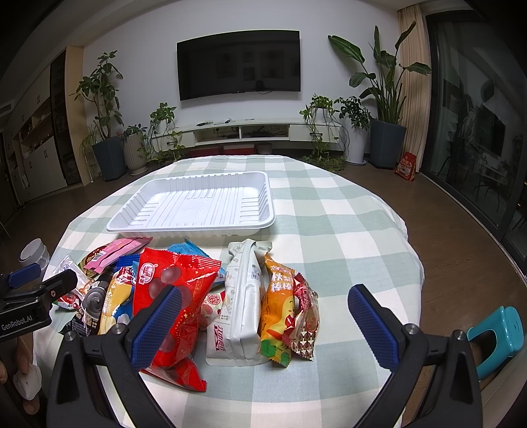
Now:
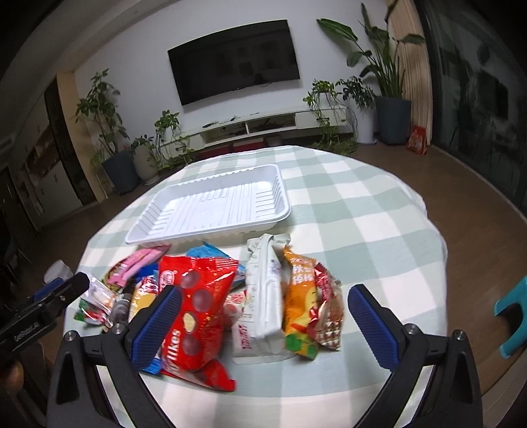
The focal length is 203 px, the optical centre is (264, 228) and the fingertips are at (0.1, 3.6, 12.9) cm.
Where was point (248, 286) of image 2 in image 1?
[227, 288]
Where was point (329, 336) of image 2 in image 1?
[303, 346]
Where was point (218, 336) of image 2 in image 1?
[193, 335]
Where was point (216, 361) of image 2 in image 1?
[189, 360]
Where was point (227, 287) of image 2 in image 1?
[207, 287]
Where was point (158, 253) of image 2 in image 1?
[138, 244]
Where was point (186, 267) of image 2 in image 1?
[168, 262]
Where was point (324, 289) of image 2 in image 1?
[302, 299]
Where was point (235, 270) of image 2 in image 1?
[217, 271]
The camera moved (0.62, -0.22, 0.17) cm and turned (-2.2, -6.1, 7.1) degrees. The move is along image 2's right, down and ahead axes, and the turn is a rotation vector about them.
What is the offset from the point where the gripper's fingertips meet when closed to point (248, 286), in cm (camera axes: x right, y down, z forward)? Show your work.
In image 1: (227, 288)
Lens distortion: small
Corrected for the turn = (227, 288) rotated by (2.2, 6.1, -7.1) degrees = (256, 282)
Disparity in x = 256 - 248 = 8 px, too small to triangulate
Depth: about 17.0 cm
Right of the camera: about -1.4 cm
Down from the camera: about 5.1 cm
Offset = (right, down, depth) - fingertips = (-1.4, 5.1, 17.0) - (0.1, 3.6, 12.9) = (-1.5, 1.5, 4.1) cm
Is that point where the fingertips would close? no
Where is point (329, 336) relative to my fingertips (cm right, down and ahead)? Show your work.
In image 1: (303, 346)
Lens distortion: too large to triangulate
Depth: about 14.2 cm
Right of the camera: about 5.3 cm
Down from the camera: about 8.8 cm
Offset = (right, down, depth) - fingertips = (5.3, 8.8, 14.2) - (0.1, 3.6, 12.9) = (5.2, 5.2, 1.3) cm
Is that point where the fingertips would close? no
